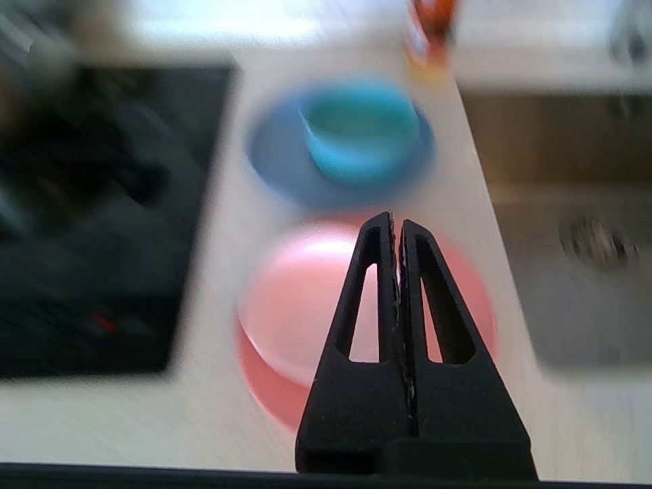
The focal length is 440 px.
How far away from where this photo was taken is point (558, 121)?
62.6 cm

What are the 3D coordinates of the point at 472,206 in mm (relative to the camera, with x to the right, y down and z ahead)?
(146, -37, 431)

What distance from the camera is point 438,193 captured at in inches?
17.40

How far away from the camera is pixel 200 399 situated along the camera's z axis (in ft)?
1.096

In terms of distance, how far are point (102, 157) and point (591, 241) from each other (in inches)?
26.54

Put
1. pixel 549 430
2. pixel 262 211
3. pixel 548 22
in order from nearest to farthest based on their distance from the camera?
pixel 549 430
pixel 262 211
pixel 548 22

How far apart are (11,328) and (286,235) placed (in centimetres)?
23.9

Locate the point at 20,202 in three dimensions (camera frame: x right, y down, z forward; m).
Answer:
(-0.303, -0.041, 0.454)

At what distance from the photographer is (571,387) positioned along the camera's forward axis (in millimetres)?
326

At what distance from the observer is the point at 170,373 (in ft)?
1.136

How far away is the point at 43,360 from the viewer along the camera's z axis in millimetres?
355

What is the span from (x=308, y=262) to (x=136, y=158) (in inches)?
9.85

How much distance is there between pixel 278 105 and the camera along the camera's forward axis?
0.527m

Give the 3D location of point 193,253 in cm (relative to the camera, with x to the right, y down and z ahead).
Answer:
(-11.9, 0.9, 40.9)

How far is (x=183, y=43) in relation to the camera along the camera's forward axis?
0.629m

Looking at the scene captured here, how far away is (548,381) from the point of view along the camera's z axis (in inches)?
12.98

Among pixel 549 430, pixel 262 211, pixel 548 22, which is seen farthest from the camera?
pixel 548 22

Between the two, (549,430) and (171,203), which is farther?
(171,203)

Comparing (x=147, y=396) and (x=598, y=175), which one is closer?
(x=147, y=396)

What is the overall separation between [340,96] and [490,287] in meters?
0.280

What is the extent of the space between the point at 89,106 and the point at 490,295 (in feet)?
1.648

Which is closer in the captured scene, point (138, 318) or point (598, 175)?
point (138, 318)

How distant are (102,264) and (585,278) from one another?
24.25 inches
